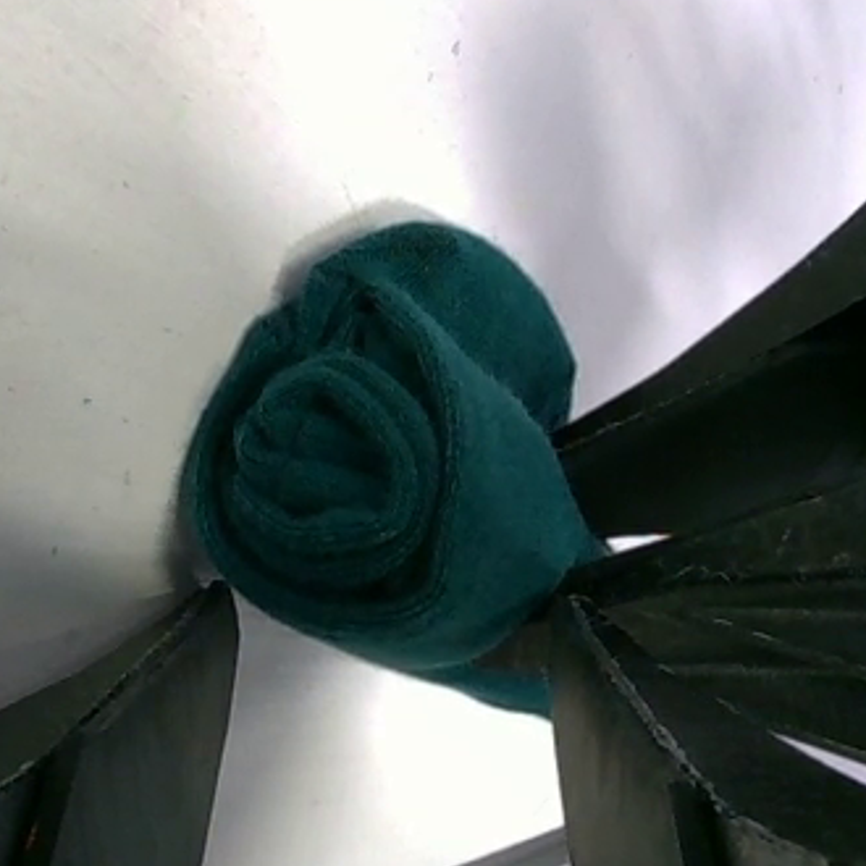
Query: For this image, determine the depth of the socks at (389, 471). In cm, please. No need to be exact. Leave out the unit.
Result: 12
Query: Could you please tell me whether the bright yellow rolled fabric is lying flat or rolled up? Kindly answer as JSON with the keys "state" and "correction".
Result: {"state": "rolled up", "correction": "The fabric is dark teal, not bright yellow."}
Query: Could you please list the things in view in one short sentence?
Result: A rolled-up dark teal fabric item and black gripper fingers are in view against a pale surface.
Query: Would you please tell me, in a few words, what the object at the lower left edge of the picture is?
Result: A black gripper finger
